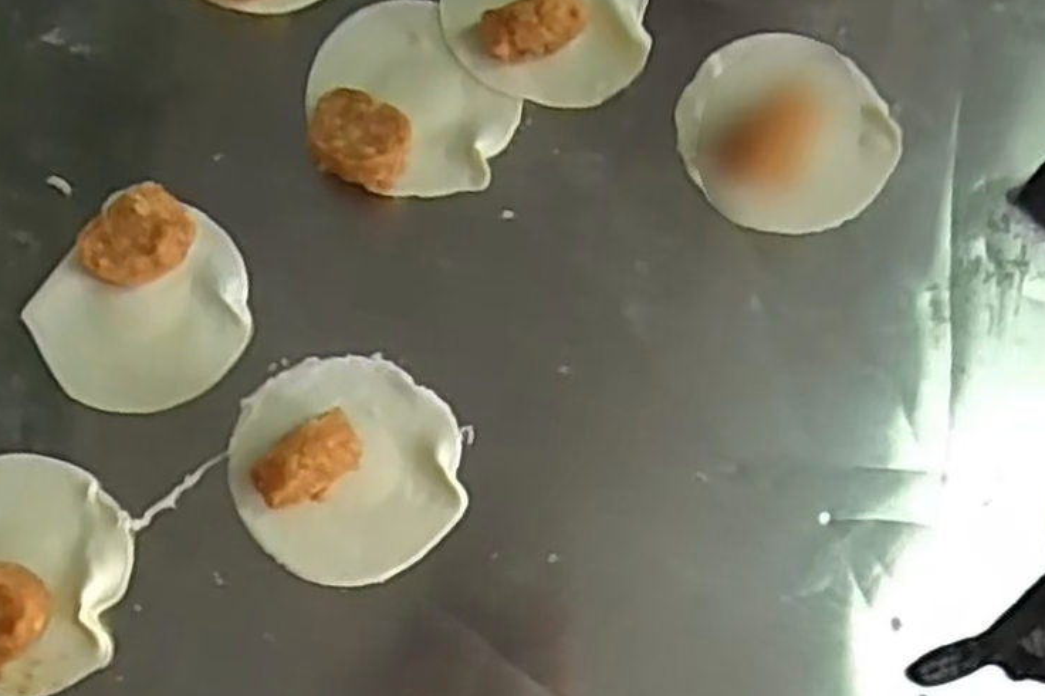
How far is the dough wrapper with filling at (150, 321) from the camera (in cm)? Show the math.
Edges: (37, 350), (248, 274)
Actual size ≈ 8.4 cm
Size in pixels = sqrt((248 - 37)^2 + (350 - 274)^2) = 224 px
Focal length ≈ 1040 px
Depth = focal length * actual size / size in pixels = 1040 * 8.4 / 224 = 39.0 cm
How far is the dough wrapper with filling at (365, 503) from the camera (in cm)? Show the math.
Edges: (227, 464), (460, 464)
Actual size ≈ 8.5 cm
Size in pixels = 460 - 227 = 233 px
Depth = focal length * actual size / size in pixels = 1040 * 8.5 / 233 = 37.9 cm
